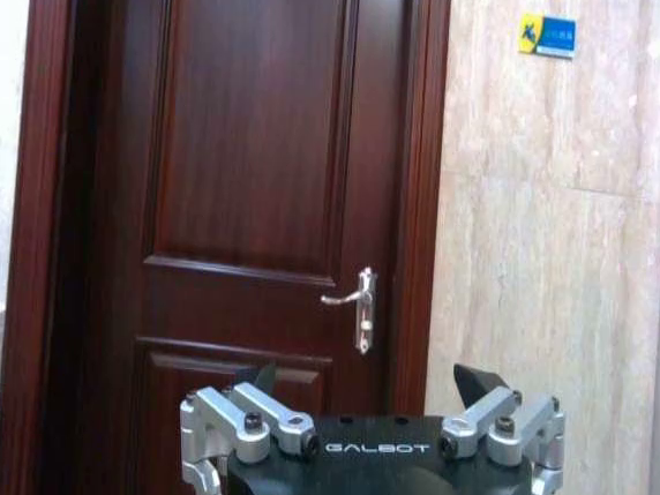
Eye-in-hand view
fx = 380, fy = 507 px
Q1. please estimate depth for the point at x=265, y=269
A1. 0.861 meters.

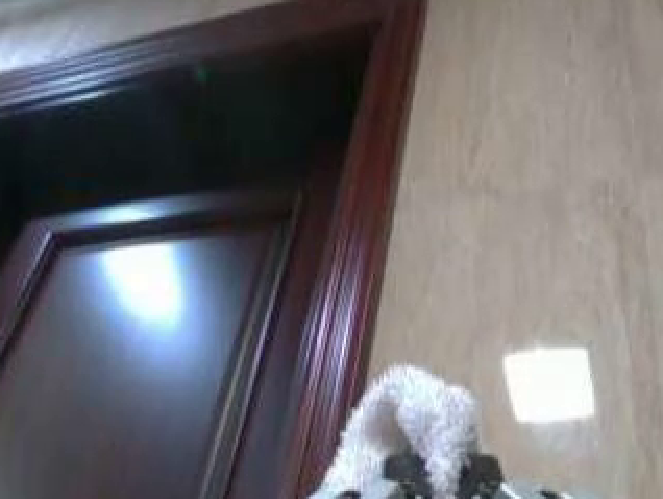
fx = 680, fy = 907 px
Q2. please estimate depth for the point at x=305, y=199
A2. 0.964 meters.

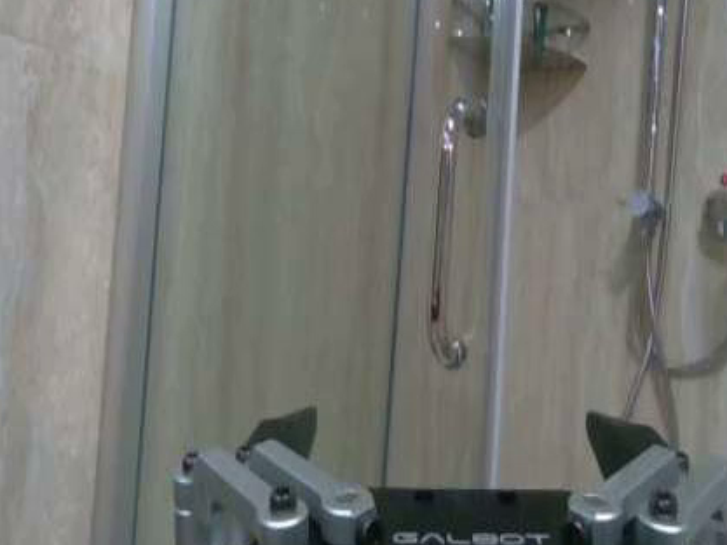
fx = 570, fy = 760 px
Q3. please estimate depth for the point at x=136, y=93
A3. 0.681 meters.

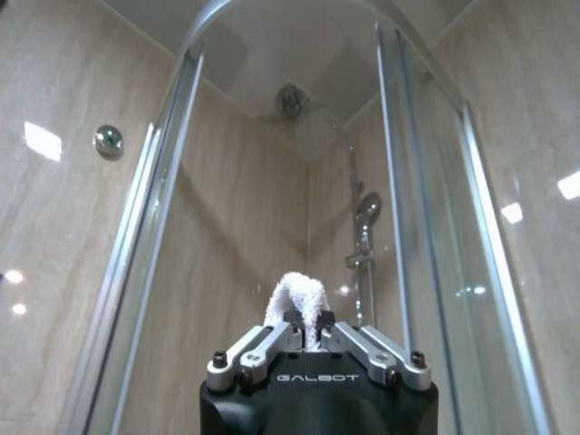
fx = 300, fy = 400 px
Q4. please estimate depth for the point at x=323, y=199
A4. 1.637 meters.

